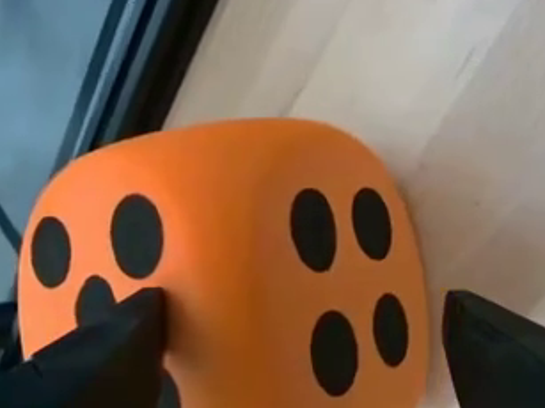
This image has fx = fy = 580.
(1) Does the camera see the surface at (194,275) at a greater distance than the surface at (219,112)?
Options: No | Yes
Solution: No
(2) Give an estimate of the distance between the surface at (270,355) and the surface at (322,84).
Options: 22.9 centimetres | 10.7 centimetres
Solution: 10.7 centimetres
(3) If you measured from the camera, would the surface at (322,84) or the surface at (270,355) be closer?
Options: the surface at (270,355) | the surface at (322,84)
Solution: the surface at (270,355)
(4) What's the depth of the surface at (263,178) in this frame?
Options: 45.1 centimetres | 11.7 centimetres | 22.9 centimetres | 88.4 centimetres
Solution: 11.7 centimetres
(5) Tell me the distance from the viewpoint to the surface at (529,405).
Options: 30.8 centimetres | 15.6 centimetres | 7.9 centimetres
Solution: 7.9 centimetres
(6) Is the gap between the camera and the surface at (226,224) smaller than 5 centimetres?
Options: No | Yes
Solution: No
